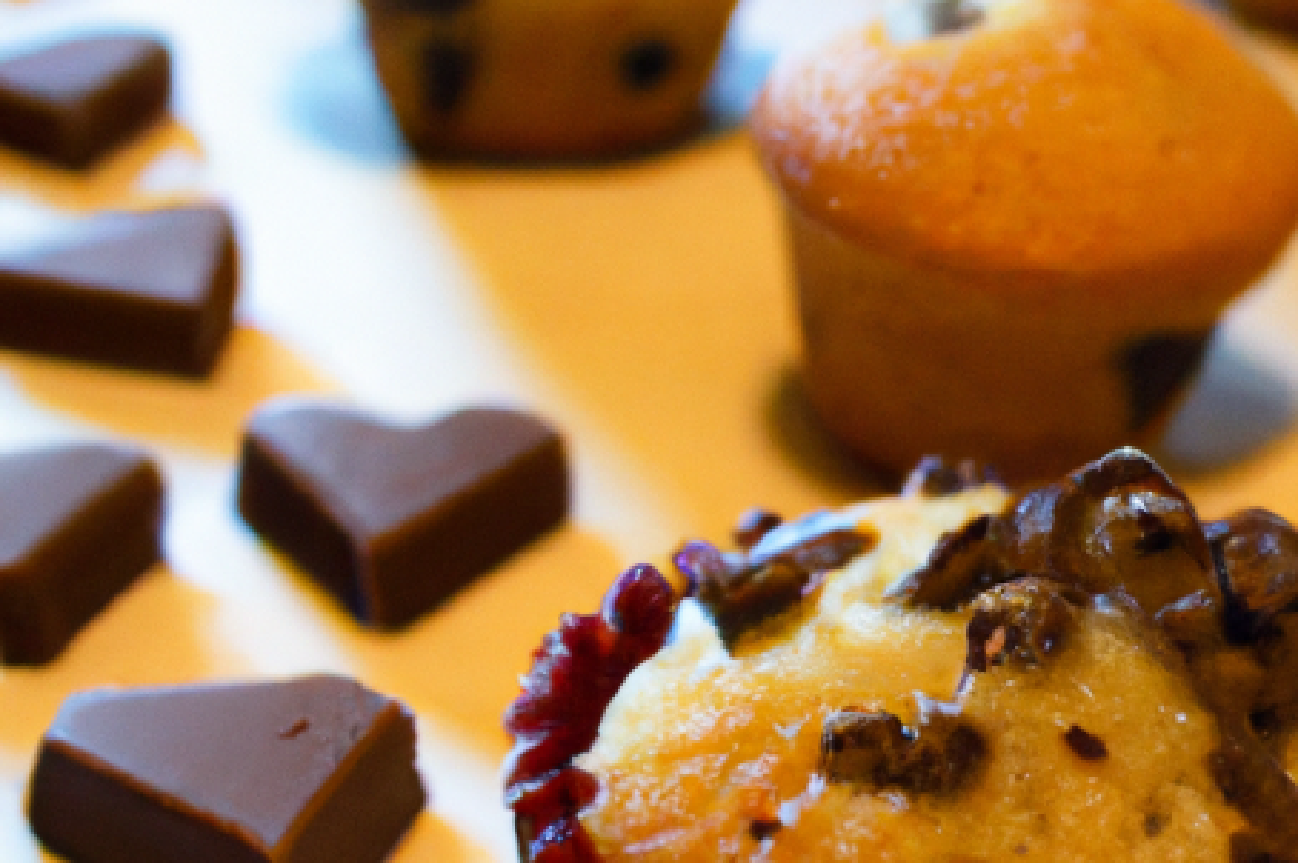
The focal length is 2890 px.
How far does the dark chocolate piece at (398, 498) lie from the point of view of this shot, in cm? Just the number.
23.6
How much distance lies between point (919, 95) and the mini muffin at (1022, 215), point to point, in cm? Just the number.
1.4
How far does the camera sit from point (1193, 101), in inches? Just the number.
9.6
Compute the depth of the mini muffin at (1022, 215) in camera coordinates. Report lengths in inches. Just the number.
9.2
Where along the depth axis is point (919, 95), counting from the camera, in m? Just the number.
0.239
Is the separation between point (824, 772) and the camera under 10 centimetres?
No
